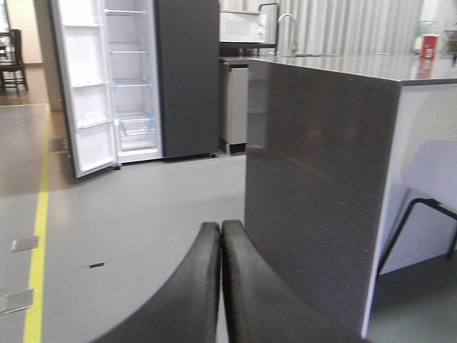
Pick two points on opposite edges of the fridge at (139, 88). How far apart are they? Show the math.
Actual size ≈ 117.8 cm
Opposite edges: (62, 88), (217, 88)
Apparent size = 217 - 62 = 155 px
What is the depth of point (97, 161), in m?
2.61
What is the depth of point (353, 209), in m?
1.09
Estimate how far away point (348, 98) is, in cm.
104.1
